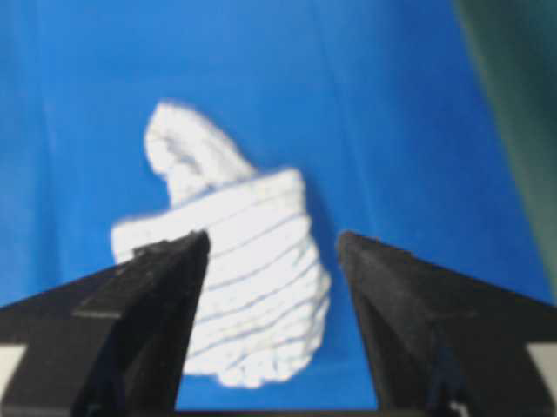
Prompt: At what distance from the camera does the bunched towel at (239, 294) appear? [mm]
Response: About 444mm.

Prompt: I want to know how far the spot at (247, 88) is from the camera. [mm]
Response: Estimated at 536mm.

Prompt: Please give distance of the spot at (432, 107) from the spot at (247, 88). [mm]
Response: About 178mm apart.

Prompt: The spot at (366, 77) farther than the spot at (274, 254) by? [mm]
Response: 106mm more distance.

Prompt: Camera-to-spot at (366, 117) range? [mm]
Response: Depth: 540mm.

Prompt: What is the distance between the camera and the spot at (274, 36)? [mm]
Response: Somewhere near 560mm.

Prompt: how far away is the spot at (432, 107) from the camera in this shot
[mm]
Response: Roughly 544mm from the viewpoint.

